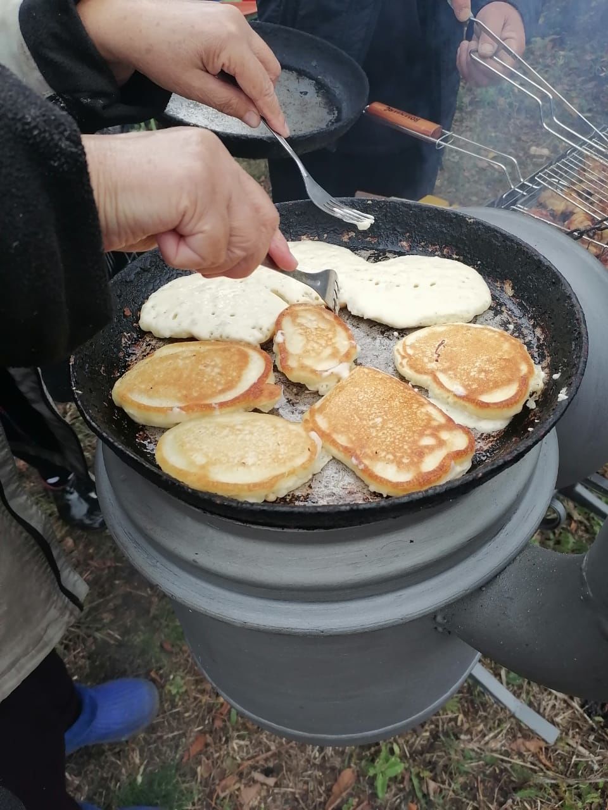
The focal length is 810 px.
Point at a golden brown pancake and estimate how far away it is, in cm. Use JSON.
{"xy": [240, 455], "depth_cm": 51.8}
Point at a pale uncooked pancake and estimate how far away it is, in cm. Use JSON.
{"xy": [399, 285], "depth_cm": 62.8}
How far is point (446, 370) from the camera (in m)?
0.570
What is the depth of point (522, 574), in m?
0.541
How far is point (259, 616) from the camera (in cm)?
52.1
